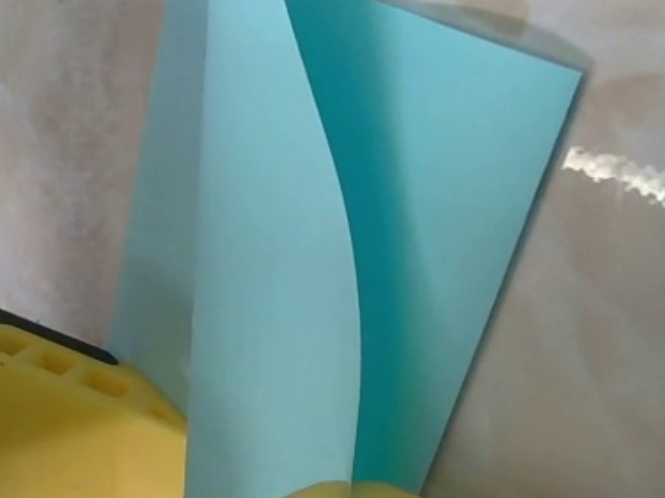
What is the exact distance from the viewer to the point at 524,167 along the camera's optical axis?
82 mm

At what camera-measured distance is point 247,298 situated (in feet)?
0.38

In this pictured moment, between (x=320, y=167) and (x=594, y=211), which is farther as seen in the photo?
(x=320, y=167)

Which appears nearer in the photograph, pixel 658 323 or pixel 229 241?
pixel 658 323

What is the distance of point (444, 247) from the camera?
0.09 meters

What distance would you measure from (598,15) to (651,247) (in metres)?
0.03

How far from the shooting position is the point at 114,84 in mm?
165

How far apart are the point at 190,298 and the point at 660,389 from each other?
0.10m

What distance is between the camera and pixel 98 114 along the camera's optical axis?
0.567 feet

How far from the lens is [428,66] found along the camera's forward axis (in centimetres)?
9.3

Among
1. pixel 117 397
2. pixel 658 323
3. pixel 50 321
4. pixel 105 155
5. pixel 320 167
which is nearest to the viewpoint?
pixel 658 323

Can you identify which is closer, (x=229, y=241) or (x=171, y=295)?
(x=229, y=241)

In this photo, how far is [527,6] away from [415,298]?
40mm

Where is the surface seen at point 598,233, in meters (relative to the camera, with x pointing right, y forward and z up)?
(0.029, 0.076, 0.002)

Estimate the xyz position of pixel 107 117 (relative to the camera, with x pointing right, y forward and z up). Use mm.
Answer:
(-54, 169, 32)

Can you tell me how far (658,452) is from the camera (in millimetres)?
72

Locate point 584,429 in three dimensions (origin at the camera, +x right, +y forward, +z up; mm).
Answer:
(29, 78, -21)

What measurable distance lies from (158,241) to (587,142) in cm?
10.1

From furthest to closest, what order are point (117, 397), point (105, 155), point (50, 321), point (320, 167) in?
point (50, 321), point (105, 155), point (117, 397), point (320, 167)

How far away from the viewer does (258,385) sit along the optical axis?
0.12m

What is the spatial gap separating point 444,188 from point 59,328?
0.15 meters

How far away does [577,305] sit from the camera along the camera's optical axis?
78 mm
